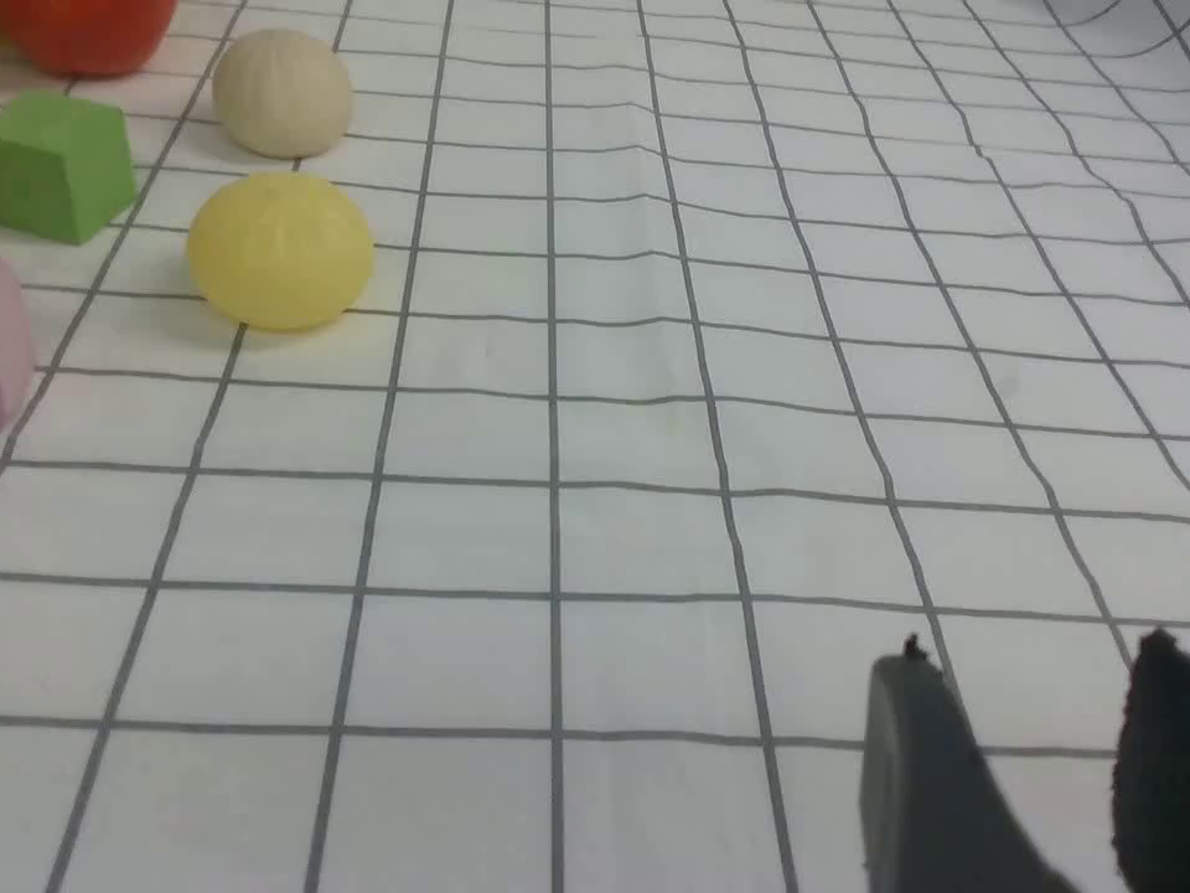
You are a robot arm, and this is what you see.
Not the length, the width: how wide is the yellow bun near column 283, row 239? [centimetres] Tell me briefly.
About 5.4 centimeters, judging by the image.
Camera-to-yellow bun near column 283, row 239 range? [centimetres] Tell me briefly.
It's 33.3 centimeters away.
